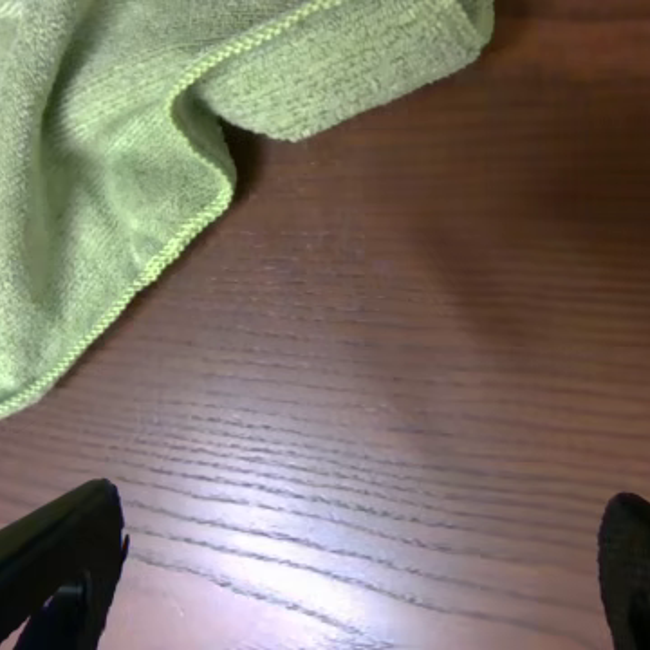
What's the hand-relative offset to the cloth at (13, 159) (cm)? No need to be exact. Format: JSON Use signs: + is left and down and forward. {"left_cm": 10, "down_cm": -4, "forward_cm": 11}
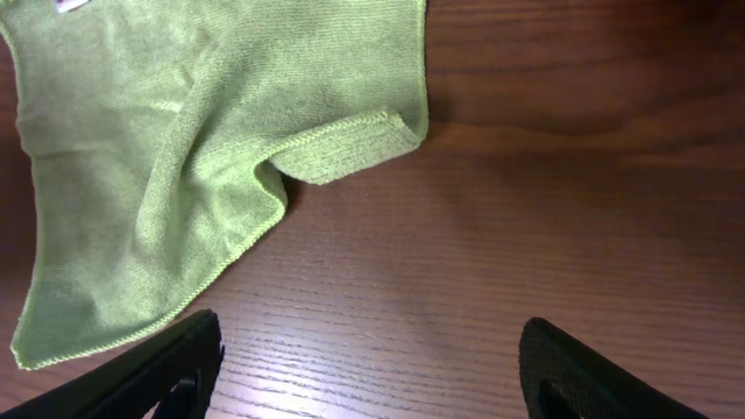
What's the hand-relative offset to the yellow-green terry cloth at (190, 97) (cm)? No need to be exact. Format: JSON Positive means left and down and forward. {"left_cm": 10, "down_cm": -4, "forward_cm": 13}
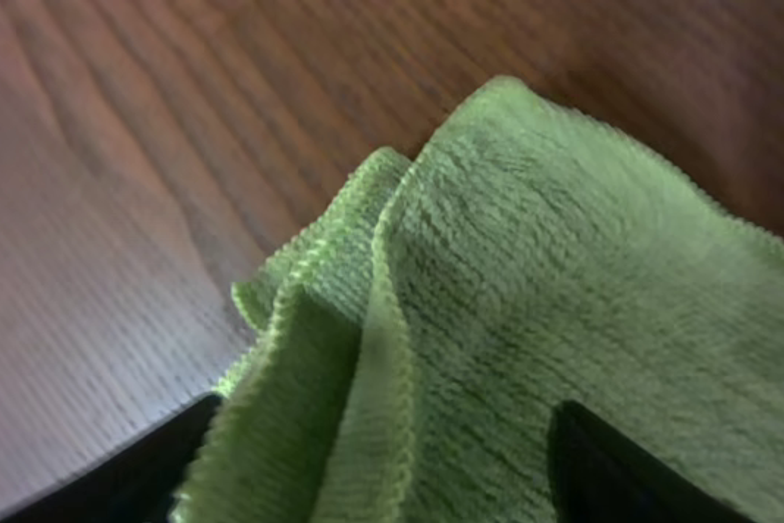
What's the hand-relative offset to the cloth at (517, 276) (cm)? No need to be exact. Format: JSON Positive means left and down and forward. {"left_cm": -3, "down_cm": -2, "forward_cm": 3}
